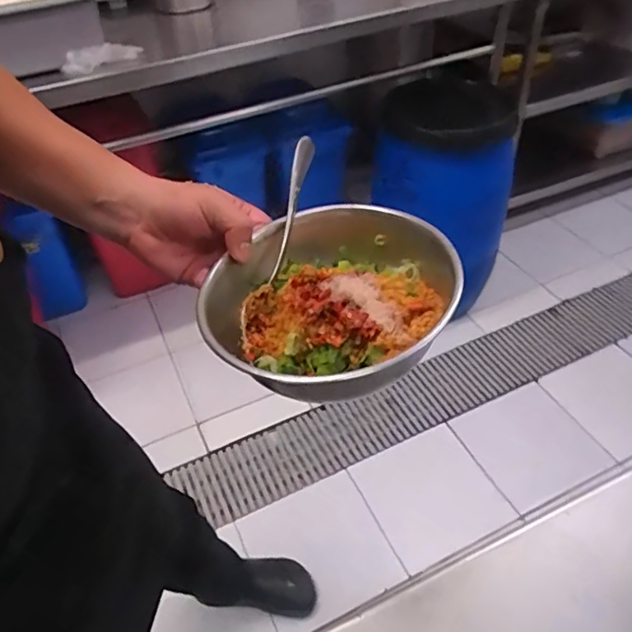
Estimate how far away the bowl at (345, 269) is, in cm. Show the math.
Opposite edges: (391, 208), (268, 389)
True size ≈ 15.1 cm
Size in the image = √((391 - 268)² + (389 - 208)²) = 219 px
Focal length ≈ 540 px
Distance from the camera = focal length · true size / size in the image = 540 · 15.1 / 219 = 37.2 cm
